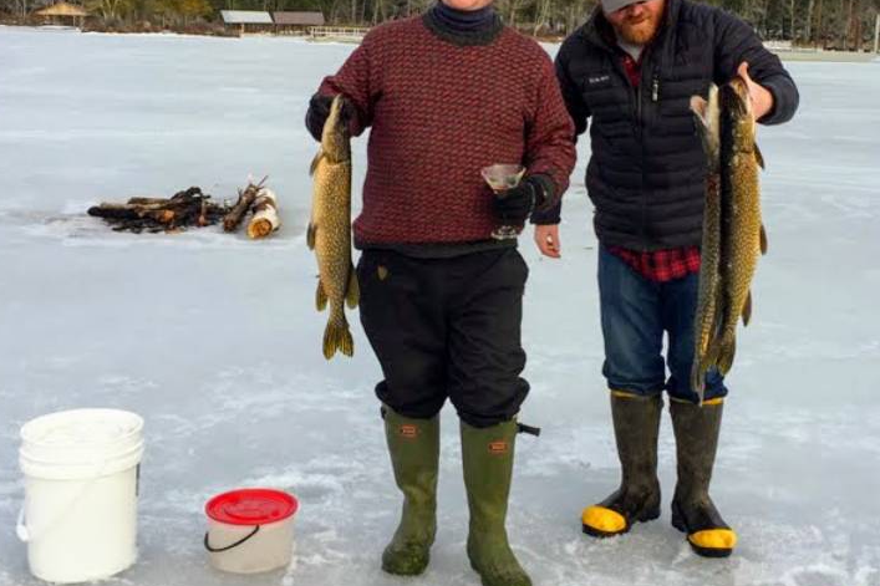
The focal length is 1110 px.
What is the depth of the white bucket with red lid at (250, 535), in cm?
327.9
